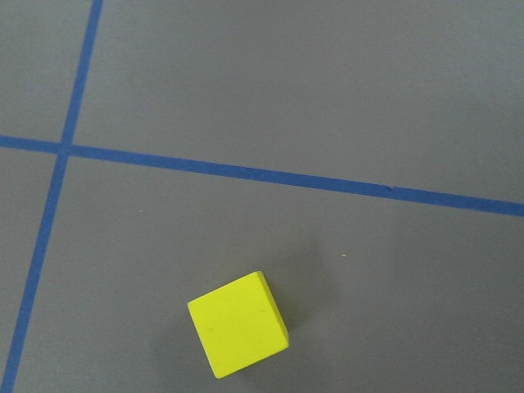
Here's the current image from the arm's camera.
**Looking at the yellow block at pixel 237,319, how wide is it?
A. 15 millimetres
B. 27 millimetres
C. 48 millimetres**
C

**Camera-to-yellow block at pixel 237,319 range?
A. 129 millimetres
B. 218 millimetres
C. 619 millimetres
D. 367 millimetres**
B

